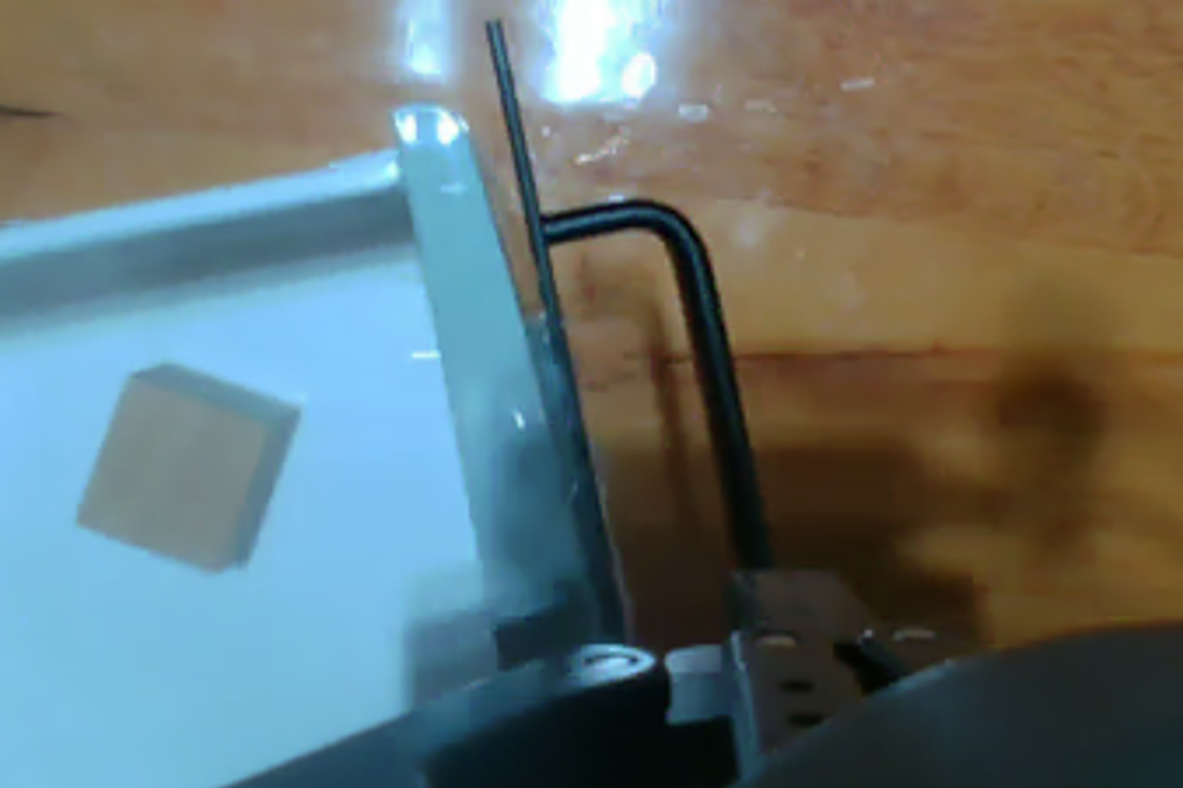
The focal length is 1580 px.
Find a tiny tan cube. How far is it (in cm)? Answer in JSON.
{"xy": [183, 485], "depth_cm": 29.8}
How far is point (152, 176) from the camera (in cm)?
43.3
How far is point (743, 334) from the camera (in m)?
0.428
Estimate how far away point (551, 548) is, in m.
0.242
